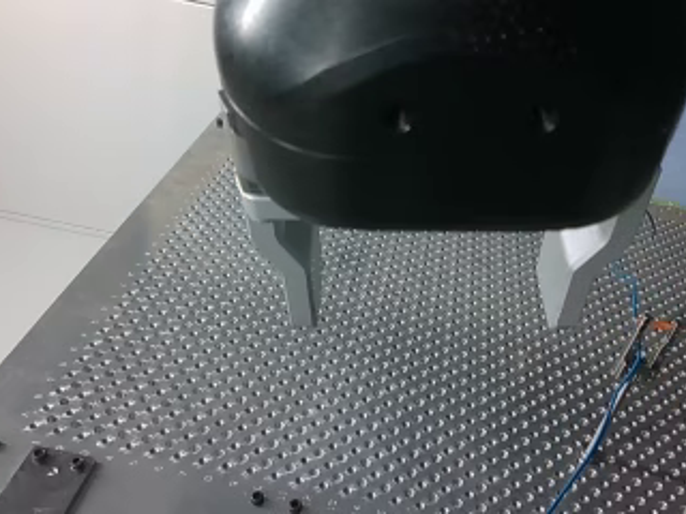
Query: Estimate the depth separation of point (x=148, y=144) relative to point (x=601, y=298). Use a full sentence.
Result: From the camera, point (x=148, y=144) is more distant than point (x=601, y=298) by 88 cm.
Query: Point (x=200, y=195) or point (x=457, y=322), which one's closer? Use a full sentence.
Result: Looking at point (x=457, y=322) and point (x=200, y=195), the camera sits closer to point (x=457, y=322).
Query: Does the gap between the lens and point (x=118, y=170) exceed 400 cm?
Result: no
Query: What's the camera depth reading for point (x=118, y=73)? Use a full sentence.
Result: Point (x=118, y=73) appears at a camera distance of 156 cm.
